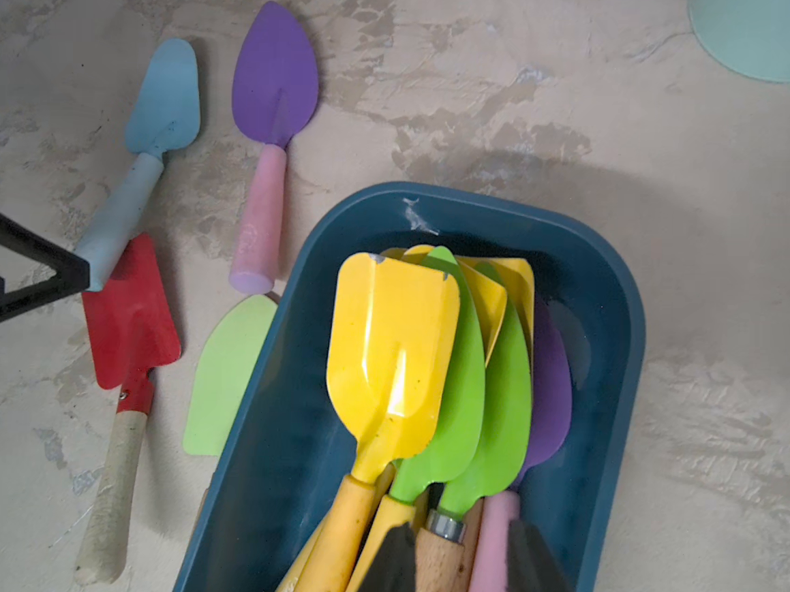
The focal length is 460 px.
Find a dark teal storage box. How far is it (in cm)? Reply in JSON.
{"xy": [290, 449], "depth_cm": 24.7}
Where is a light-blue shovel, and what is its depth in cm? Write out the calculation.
Location: (163, 125)
Edge pixels: (97, 290), (192, 50)
Size in the image = sqrt((192 - 97)^2 + (290 - 50)^2) = 258 px
True size: about 19.1 cm
Depth = focal length * true size / size in the image = 460 * 19.1 / 258 = 34.1 cm
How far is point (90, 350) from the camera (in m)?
0.336
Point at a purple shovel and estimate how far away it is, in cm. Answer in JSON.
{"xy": [277, 74], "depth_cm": 34.9}
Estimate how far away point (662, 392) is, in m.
0.238
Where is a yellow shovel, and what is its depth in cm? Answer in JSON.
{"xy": [395, 302], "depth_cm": 21.8}
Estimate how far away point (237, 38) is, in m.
0.382
